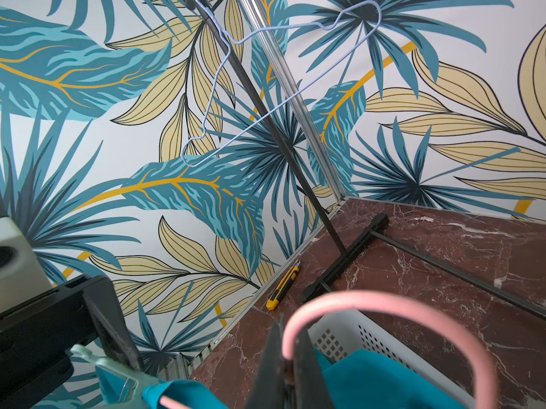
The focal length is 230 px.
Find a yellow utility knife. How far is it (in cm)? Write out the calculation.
Pixel: (284, 286)
Opposite edges: (268, 309), (300, 262)
Apparent size = √((300 - 268)² + (309 - 262)²) = 57 px
True size ≈ 15.3 cm
Distance from the camera = focal length · true size / apparent size = 230 · 15.3 / 57 = 61.7 cm
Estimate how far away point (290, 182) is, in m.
0.810
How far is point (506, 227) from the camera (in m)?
0.473
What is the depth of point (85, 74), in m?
0.495
